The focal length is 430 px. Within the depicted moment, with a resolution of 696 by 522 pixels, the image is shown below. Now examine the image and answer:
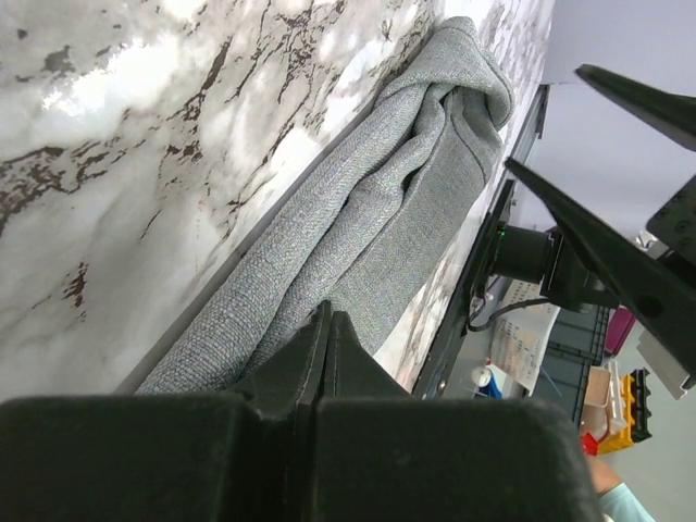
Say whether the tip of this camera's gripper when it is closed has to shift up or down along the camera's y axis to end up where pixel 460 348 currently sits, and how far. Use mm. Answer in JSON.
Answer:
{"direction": "down", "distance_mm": 84}

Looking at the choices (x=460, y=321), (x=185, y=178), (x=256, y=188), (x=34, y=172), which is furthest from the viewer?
(x=460, y=321)

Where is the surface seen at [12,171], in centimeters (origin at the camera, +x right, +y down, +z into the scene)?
(-4.9, -1.4, 6.1)

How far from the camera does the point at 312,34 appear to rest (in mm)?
116

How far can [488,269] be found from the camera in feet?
1.65

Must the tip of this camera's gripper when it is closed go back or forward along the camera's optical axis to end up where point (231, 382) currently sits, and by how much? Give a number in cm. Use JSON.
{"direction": "back", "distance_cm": 4.1}

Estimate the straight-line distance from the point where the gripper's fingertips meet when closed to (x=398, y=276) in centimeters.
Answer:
3.7

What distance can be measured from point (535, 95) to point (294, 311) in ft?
2.02

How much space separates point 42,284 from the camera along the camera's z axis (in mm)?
69

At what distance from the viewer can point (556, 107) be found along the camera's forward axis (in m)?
0.67

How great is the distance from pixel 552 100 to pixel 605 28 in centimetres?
12.2

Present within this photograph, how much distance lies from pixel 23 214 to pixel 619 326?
2938mm

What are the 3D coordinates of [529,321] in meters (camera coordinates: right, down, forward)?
(0.337, 0.104, 0.803)

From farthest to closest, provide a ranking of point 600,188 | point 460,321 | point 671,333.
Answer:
point 600,188
point 460,321
point 671,333

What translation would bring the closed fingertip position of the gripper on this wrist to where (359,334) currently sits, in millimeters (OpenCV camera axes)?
(10, 7, 11)

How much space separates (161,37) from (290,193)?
0.06m

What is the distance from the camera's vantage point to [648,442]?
7.491ft

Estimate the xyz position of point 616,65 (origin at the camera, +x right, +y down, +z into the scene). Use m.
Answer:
(0.364, -0.275, 0.577)

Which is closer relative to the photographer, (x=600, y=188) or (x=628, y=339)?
(x=600, y=188)

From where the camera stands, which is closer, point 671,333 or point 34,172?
point 34,172

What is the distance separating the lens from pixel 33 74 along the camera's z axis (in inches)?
2.39

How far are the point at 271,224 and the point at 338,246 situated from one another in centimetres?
2.7

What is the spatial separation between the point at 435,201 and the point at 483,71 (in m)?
0.06

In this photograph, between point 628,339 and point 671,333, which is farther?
point 628,339

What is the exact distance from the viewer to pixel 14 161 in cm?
6.1

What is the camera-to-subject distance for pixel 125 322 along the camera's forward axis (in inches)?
3.35

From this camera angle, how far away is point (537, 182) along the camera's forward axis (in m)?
0.18
